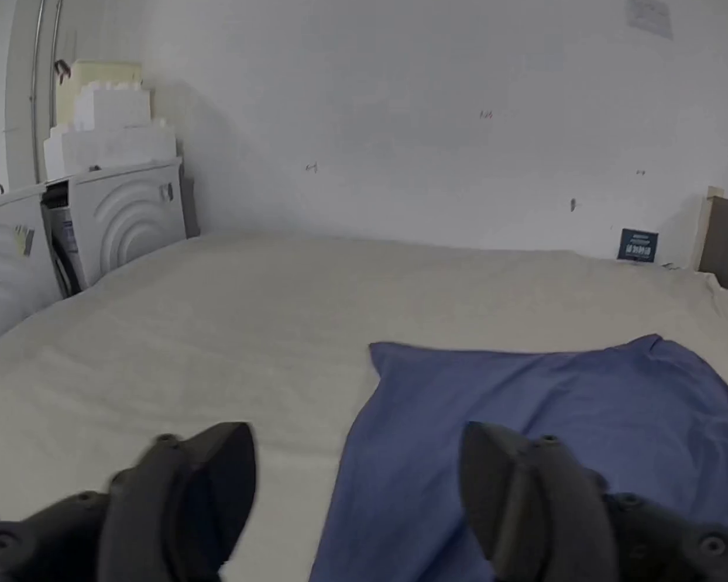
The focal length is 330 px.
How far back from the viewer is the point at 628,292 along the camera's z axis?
709mm

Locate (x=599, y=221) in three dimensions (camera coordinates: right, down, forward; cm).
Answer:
(85.5, -24.4, 99.1)

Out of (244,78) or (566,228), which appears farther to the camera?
(244,78)

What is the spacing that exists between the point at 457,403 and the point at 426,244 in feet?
2.824

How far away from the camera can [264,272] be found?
849 millimetres

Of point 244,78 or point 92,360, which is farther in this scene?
point 244,78

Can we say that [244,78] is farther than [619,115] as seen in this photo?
Yes

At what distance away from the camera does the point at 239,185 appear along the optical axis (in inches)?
52.10

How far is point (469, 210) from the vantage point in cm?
111.5

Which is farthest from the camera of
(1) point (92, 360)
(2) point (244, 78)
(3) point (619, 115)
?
(2) point (244, 78)

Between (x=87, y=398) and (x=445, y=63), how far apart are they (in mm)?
1304

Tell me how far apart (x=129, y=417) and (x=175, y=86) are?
1.534 meters

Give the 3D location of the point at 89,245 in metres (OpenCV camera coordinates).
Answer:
(-0.914, -0.143, 0.849)

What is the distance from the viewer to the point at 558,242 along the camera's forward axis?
1.065 meters

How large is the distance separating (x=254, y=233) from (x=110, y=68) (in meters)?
1.005

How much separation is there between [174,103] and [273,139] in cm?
61.3

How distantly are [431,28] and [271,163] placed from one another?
0.807m

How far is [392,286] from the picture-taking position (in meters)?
0.767

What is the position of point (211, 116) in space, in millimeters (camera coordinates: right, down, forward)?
(-672, -765, 1229)

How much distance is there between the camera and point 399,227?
47.55 inches

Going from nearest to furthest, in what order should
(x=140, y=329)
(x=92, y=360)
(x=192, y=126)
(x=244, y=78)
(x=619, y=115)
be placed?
1. (x=92, y=360)
2. (x=140, y=329)
3. (x=619, y=115)
4. (x=244, y=78)
5. (x=192, y=126)

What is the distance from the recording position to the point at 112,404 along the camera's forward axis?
0.377m

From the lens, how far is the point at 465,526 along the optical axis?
0.255 m
